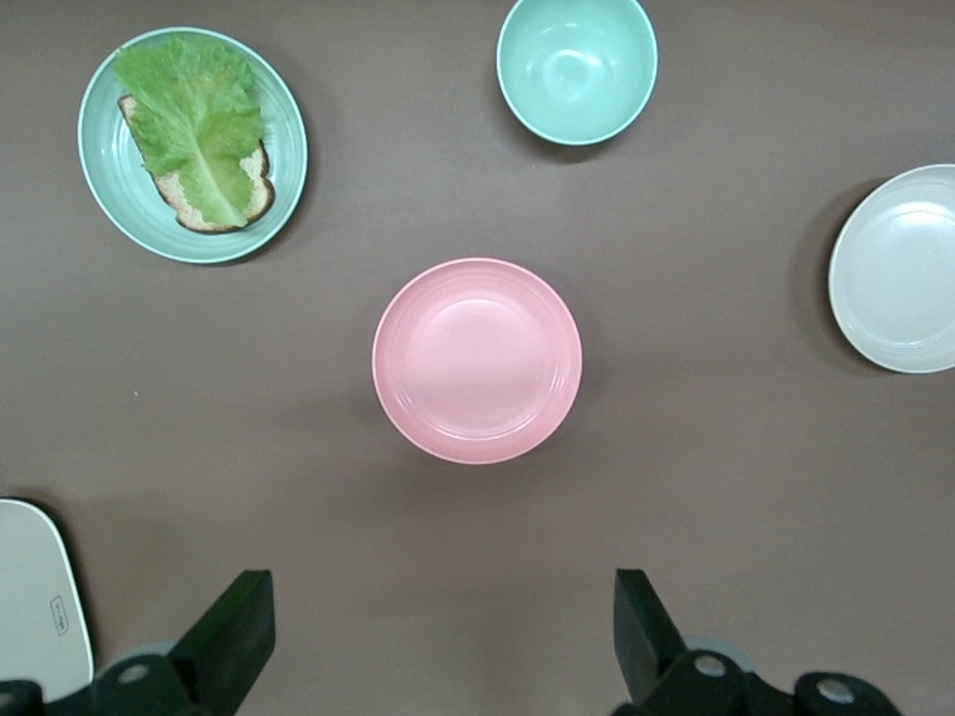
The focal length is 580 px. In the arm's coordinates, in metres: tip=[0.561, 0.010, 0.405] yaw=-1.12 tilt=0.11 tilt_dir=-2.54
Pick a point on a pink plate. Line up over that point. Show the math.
Pink plate: pixel (475, 357)
Spot straight below the gripper: (464, 347)
Gap right in the image ~ 0.011 m
Gap up in the image ~ -0.010 m
Image right, in the arm's axes = (cos(yaw), sin(yaw)) = (cos(-1.12), sin(-1.12)) = (0.436, -0.900)
Image up, in the arm's axes = (-sin(yaw), cos(yaw)) = (0.900, 0.436)
Move = gap right * image right + gap up * image up = 0.011 * (0.436, -0.900) + (-0.010) * (0.900, 0.436) = (-0.004, -0.014) m
New position = tip + move = (0.561, 0.010) + (-0.004, -0.014) = (0.557, -0.004) m
Length of the move = sqrt((-0.004)**2 + (-0.014)**2) = 0.015 m
Lined up before the move (within 0.02 m)? 0.015 < 0.02, so yes
